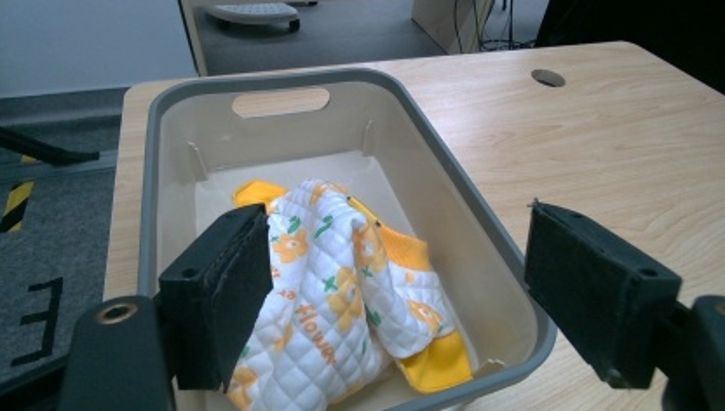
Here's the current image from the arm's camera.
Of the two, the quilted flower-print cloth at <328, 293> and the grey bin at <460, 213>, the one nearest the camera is the quilted flower-print cloth.
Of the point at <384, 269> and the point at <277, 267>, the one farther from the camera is the point at <277, 267>.
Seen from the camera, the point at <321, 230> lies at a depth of 20.1 cm.
